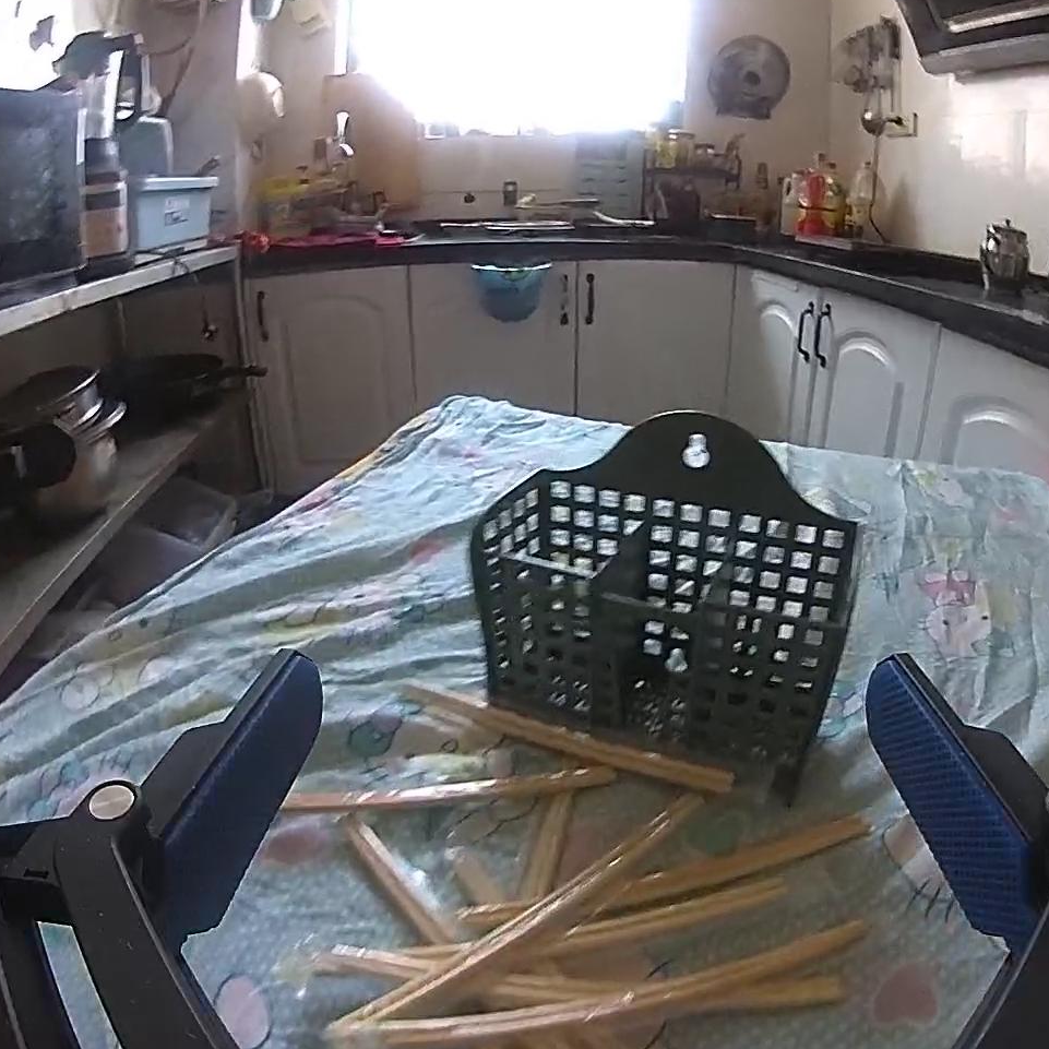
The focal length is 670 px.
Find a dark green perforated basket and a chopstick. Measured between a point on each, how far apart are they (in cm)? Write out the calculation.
Dark green perforated basket: pixel (616, 636), depth ≈ 30.2 cm
Chopstick: pixel (561, 740), depth ≈ 32.6 cm
Offset across the image ≈ 6.8 cm
Depth offset = 32.6 - 30.2 = 2.4 cm
Straight-line distance = √(offset across the image² + depth offset²) = √(6.8² + 2.4²) = 7.2 cm
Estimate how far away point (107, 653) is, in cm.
35.8
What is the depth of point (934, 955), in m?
0.20
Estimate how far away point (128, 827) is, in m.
0.06
